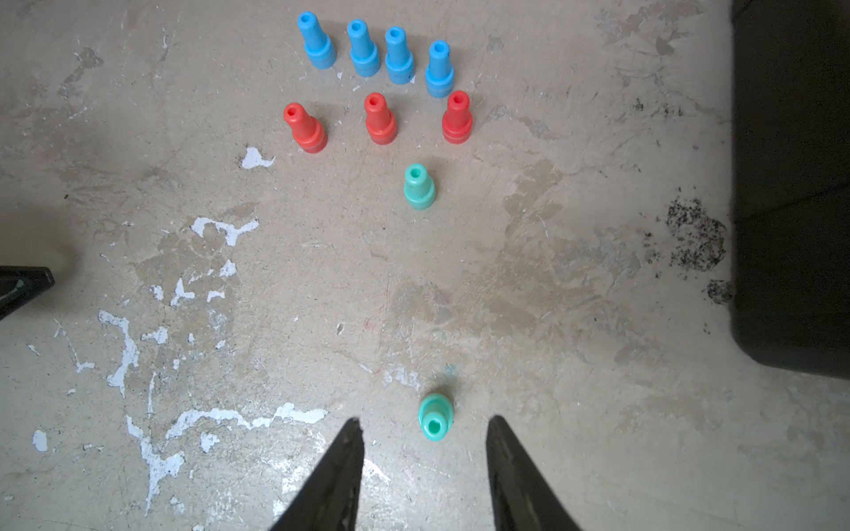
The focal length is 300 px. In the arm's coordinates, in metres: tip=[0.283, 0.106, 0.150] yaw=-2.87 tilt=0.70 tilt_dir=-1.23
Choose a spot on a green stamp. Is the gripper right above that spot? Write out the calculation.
Green stamp: at (434, 417)
Going straight down, the gripper lands at: (435, 380)
Gap right in the image ≈ 0.000 m
Gap up in the image ≈ -0.018 m
Image right, in the arm's axes = (cos(yaw), sin(yaw)) = (cos(-2.87), sin(-2.87)) = (-0.963, -0.268)
Image up, in the arm's axes = (-sin(yaw), cos(yaw)) = (0.268, -0.963)
Move = gap right · image right + gap up · image up = 0.000 · (-0.963, -0.268) + (-0.018) · (0.268, -0.963) = (-0.005, 0.017) m
New position = tip + move = (0.283, 0.106) + (-0.005, 0.017) = (0.278, 0.123) m
Distance to move = √((-0.005)² + 0.017²) = 0.018 m
Lined up (within 0.02 m)? 0.018 < 0.02, so yes
